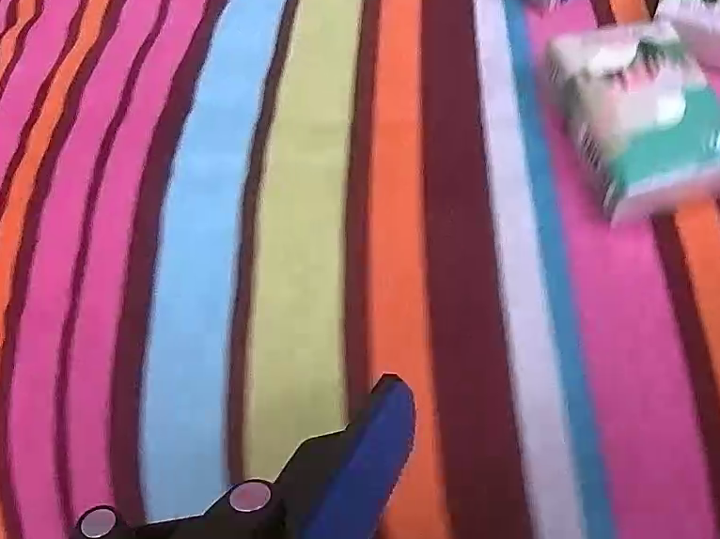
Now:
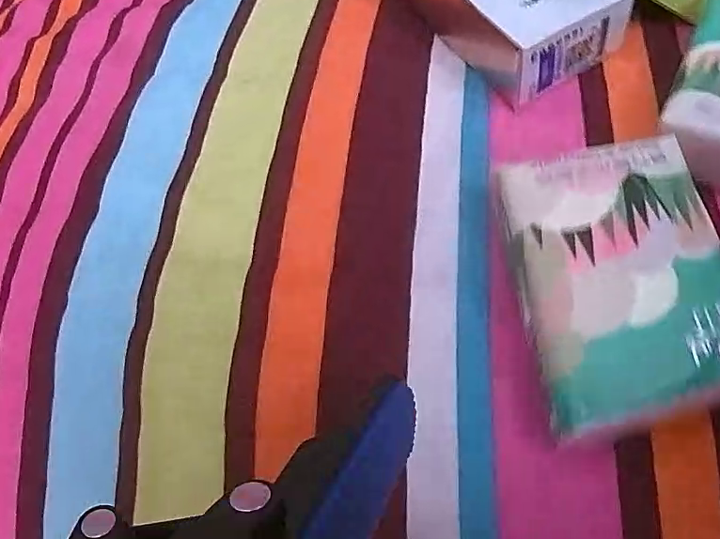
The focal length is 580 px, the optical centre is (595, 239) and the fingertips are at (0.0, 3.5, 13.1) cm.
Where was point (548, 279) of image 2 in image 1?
[596, 102]
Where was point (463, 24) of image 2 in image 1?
out of view
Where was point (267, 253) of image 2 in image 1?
[364, 115]
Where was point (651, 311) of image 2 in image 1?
[670, 120]
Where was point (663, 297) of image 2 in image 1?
[677, 112]
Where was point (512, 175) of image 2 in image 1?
[561, 40]
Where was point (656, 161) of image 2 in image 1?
[659, 33]
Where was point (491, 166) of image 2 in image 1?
[535, 50]
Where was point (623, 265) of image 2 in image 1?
[646, 92]
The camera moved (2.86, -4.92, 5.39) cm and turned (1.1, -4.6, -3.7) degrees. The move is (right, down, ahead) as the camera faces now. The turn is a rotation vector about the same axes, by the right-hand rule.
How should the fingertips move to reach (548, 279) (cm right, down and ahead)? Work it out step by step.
Match in image 1: (596, 102)
Lens distortion: small
Without the rotation = (596, 102) rotated by (-1.1, 4.6, 3.7) degrees = (651, 115)
Parallax in y = 115 - 279 = -164 px
Pixels from centre = 115 - 239 = -124 px
Depth = (focal length · move down - pixels from centre · move ahead) / parallax = (580 · (-4.92) - (-124) · 5.39) / (-164) = (-2853.6 - (-668.36)) / (-164) = -2185.24 / (-164) = 13.3 cm
Right of the camera = (x - centre x) · depth / focal length = (548 - 595) · 13.3 / 580 = -1.1 cm
Down from the camera = (y - centre y) · depth / focal length = (279 - 239) · 13.3 / 580 = 0.9 cm
From the fingertips = (right, down, depth) - fingertips = (-1.1, 0.9, 13.3) - (0.0, 3.5, 13.1) = (-1.1, -2.6, 0.2) cm
Between the fingers? no
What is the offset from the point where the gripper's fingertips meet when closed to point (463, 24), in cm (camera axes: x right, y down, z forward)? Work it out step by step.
Match in image 1: out of view, so can't triangulate
Depth ≈ 17.1 cm
Right of the camera ≈ -4.2 cm
Down from the camera ≈ -6.8 cm
From the fingertips = (right, down, depth) - fingertips = (-4.2, -6.8, 17.1) - (0.0, 3.5, 13.1) = (-4.2, -10.3, 4.0) cm
Between the fingers? no
